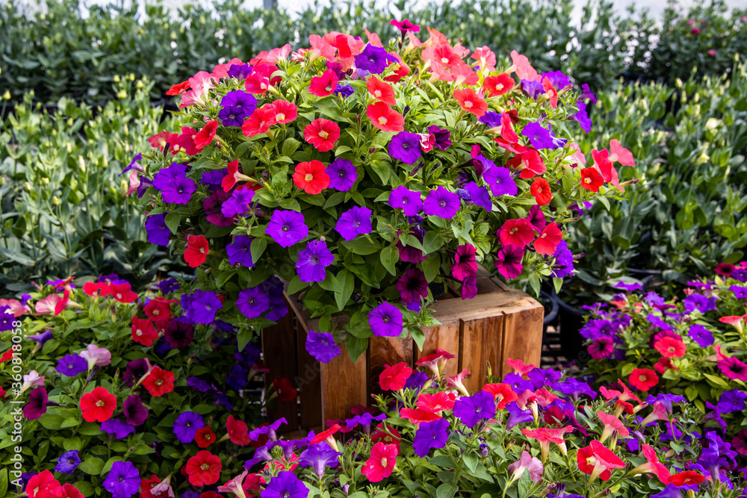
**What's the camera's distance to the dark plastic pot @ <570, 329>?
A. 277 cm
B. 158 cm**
B

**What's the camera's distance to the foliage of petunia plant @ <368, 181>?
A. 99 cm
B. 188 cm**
A

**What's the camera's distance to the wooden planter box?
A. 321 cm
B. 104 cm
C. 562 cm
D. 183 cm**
B

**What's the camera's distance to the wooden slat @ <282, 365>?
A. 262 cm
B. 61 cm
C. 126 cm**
C

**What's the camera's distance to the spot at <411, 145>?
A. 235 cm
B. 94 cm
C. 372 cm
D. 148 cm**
B

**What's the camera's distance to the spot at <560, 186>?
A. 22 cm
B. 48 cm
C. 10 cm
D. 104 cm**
D

